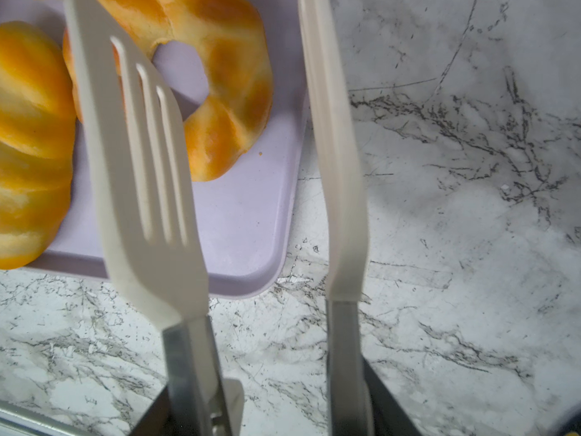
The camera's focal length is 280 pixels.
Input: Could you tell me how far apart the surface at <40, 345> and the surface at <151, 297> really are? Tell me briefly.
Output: Measured point to point, the surface at <40, 345> and the surface at <151, 297> are 0.236 m apart.
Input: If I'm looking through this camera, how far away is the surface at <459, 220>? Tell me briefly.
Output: The estimated depth of the surface at <459, 220> from the camera is 0.187 m.
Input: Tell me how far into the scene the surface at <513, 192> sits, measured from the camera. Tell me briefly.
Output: The distance from the camera to the surface at <513, 192> is 0.181 m.
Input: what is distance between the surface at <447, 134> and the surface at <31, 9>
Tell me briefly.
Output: The surface at <447, 134> and the surface at <31, 9> sit about 0.249 m from each other.
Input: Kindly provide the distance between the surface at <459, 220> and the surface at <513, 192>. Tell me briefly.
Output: The distance from the surface at <459, 220> to the surface at <513, 192> is 0.034 m.
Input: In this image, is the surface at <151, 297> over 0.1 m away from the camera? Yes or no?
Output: no
